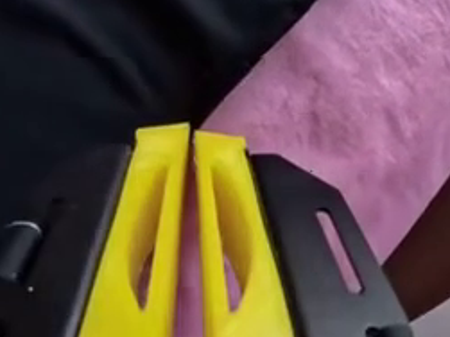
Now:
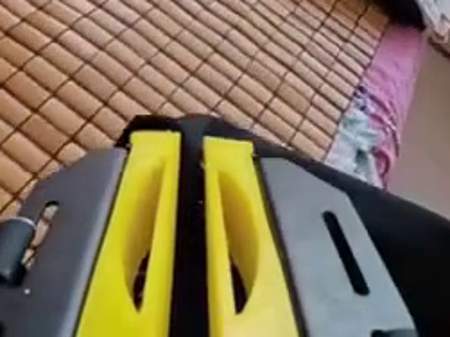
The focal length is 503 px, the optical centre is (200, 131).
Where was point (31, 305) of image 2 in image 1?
on the gripper
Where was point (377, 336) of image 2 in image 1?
on the gripper
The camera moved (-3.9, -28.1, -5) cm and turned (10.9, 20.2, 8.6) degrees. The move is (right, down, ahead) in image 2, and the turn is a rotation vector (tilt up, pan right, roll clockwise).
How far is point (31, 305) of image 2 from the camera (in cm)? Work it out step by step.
Same point in image 1: it moves with the camera, so can't triangulate
Depth ≈ 7.7 cm
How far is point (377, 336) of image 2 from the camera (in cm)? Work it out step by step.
Same point in image 1: it moves with the camera, so can't triangulate
Depth ≈ 7.5 cm
